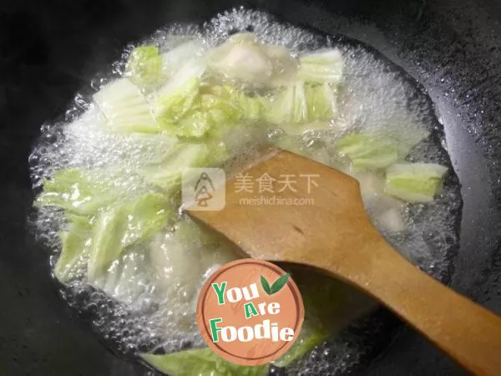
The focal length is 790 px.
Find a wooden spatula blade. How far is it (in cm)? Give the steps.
Position in the image: (291, 210)
Edges: (188, 210), (366, 215)
Apparent size = sqrt((366 - 188)^2 + (215 - 210)^2) = 178 px
Real size ≈ 10.2 cm
Depth = focal length * real size / apparent size = 790 * 10.2 / 178 = 45.3 cm
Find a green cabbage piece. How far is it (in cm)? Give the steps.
Position in the image: (204, 109)
Edges: (155, 111), (262, 106)
Apparent size = sqrt((262 - 155)^2 + (111 - 106)^2) = 107 px
Real size ≈ 6.8 cm
Depth = focal length * real size / apparent size = 790 * 6.8 / 107 = 50.2 cm
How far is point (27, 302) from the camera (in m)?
0.46
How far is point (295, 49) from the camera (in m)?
0.56
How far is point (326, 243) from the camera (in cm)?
44.2
